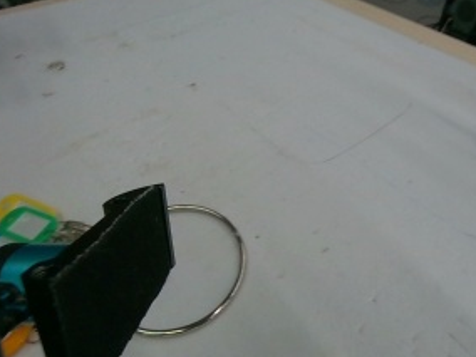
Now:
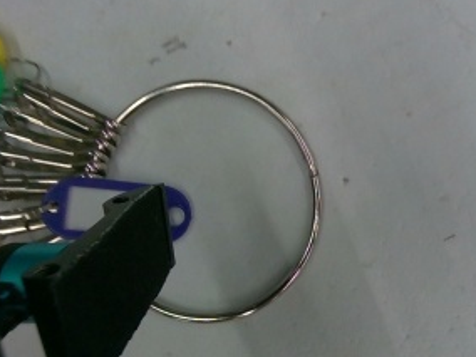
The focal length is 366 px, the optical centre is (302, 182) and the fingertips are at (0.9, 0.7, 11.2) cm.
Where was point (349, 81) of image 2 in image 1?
[249, 192]
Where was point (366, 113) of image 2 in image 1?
[261, 204]
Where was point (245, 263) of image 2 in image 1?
[203, 292]
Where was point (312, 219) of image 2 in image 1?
[241, 259]
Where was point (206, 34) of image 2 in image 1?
[169, 189]
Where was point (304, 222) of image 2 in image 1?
[236, 262]
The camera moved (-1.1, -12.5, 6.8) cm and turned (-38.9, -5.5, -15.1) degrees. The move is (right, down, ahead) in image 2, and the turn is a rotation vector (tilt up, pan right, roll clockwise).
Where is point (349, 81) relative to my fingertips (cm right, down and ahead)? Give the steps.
Same point in image 1: (249, 192)
Lens distortion: small
Corrected for the turn = (249, 192) rotated by (38.9, 5.5, 15.1) degrees = (315, -107)
Disparity in y = -107 - 81 = -188 px
Pixels from centre = -107 - 182 = -289 px
Depth = (focal length × move down - pixels from centre × move ahead) / disparity = (366 × (-12.5) - (-289) × 6.8) / (-188) = (-4575 - (-1965.2)) / (-188) = -2609.8 / (-188) = 13.9 cm
Right of the camera = (x - centre x) × depth / focal length = (349 - 302) × 13.9 / 366 = 1.8 cm
Down from the camera = (y - centre y) × depth / focal length = (81 - 182) × 13.9 / 366 = -3.8 cm
Offset = (right, down, depth) - fingertips = (1.8, -3.8, 13.9) - (0.9, 0.7, 11.2) = (0.9, -4.5, 2.7) cm
Would the fingertips close on that exact spot? no
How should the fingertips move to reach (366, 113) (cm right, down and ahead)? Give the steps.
Same point in image 1: (261, 204)
Lens distortion: small
Corrected for the turn = (261, 204) rotated by (38.9, 5.5, 15.1) degrees = (326, -85)
Disparity in y = -85 - 113 = -198 px
Pixels from centre = -85 - 182 = -267 px
Depth = (focal length × move down - pixels from centre × move ahead) / disparity = (366 × (-12.5) - (-267) × 6.8) / (-198) = (-4575 - (-1815.6)) / (-198) = -2759.4 / (-198) = 13.9 cm
Right of the camera = (x - centre x) × depth / focal length = (366 - 302) × 13.9 / 366 = 2.4 cm
Down from the camera = (y - centre y) × depth / focal length = (113 - 182) × 13.9 / 366 = -2.6 cm
Offset = (right, down, depth) - fingertips = (2.4, -2.6, 13.9) - (0.9, 0.7, 11.2) = (1.5, -3.3, 2.7) cm
Would the fingertips close on that exact spot? no
